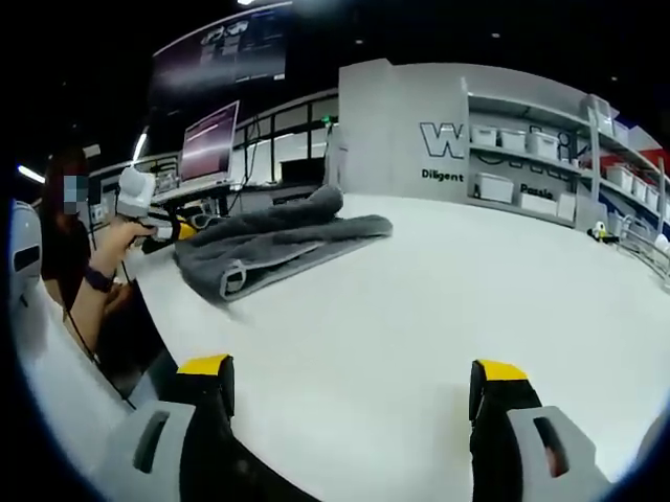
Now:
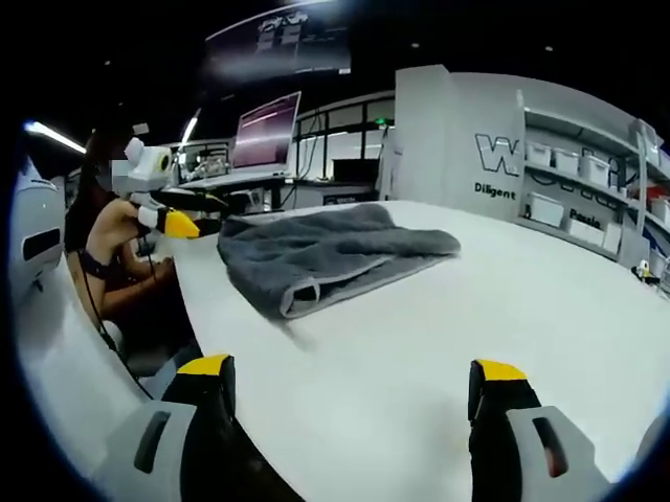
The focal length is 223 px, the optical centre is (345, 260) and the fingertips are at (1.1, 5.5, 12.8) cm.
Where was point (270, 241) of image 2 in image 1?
[216, 242]
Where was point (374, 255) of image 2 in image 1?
[307, 243]
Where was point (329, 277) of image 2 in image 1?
[259, 263]
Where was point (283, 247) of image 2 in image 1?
[226, 245]
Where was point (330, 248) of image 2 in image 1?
[266, 240]
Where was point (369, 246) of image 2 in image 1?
[301, 235]
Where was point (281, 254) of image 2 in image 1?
[224, 251]
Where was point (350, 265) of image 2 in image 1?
[282, 252]
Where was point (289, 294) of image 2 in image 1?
[224, 279]
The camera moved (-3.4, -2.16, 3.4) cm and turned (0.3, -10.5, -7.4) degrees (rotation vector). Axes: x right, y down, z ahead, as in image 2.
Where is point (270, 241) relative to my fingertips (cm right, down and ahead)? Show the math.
Same point in image 1: (216, 242)
Lens distortion: too large to triangulate
Depth by eye: about 31.0 cm
Right of the camera: about -11.0 cm
Down from the camera: about -2.8 cm
From the fingertips = (right, down, depth) - fingertips = (-11.0, -2.8, 31.0) - (1.1, 5.5, 12.8) = (-12.1, -8.3, 18.2) cm
Between the fingers? no
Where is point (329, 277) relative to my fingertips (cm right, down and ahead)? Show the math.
Same point in image 1: (259, 263)
Lens distortion: too large to triangulate
Depth by eye: about 22.3 cm
Right of the camera = (x - centre x) * depth / focal length = (329 - 345) * 22.3 / 223 = -1.6 cm
Down from the camera = (y - centre y) * depth / focal length = (277 - 260) * 22.3 / 223 = 1.7 cm
From the fingertips = (right, down, depth) - fingertips = (-1.6, 1.7, 22.3) - (1.1, 5.5, 12.8) = (-2.7, -3.8, 9.5) cm
Between the fingers? no
